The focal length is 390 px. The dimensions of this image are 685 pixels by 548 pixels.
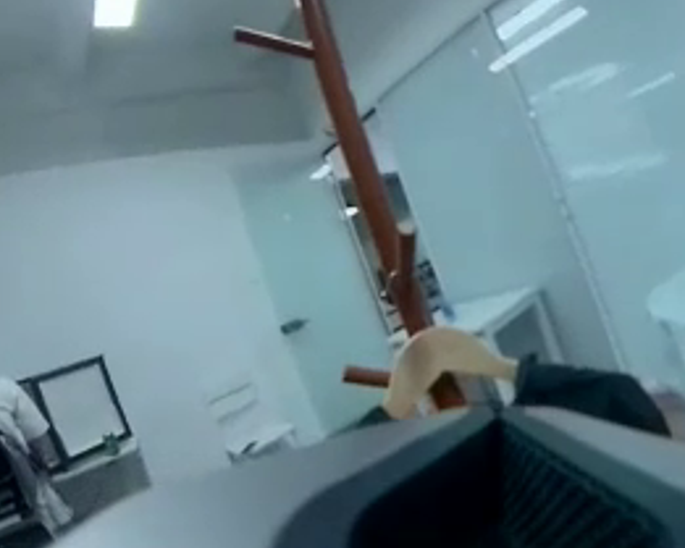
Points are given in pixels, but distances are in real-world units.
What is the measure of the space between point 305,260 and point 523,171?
191.6cm

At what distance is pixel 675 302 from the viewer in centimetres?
100.9

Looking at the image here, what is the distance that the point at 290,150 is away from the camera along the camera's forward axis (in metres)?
3.50

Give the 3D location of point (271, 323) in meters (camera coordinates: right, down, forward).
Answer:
(-0.527, 0.368, 3.085)

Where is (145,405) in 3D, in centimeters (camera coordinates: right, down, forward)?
(-127.1, 82.5, 257.4)

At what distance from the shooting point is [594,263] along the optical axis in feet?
5.87

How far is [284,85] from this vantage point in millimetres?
3614

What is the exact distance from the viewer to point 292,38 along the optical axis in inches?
130.26

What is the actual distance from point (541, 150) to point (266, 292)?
2.20 meters

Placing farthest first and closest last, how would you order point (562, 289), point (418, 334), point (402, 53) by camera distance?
point (402, 53) > point (562, 289) > point (418, 334)

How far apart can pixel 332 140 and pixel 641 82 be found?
2562mm

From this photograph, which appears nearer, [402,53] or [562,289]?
[562,289]

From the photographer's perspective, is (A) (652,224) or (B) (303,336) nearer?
(A) (652,224)

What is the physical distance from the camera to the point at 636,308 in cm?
166.0

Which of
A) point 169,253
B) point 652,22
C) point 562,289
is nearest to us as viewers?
point 652,22

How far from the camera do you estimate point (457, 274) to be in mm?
2610

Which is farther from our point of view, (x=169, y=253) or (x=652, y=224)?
(x=169, y=253)

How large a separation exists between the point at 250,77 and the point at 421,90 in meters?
1.78

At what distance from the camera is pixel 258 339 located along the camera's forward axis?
3.01 meters

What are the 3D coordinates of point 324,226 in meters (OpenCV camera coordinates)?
(-0.163, -0.399, 3.475)

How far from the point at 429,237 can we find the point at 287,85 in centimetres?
210.2

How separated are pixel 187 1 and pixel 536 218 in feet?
9.08

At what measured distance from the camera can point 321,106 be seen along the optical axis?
3349mm
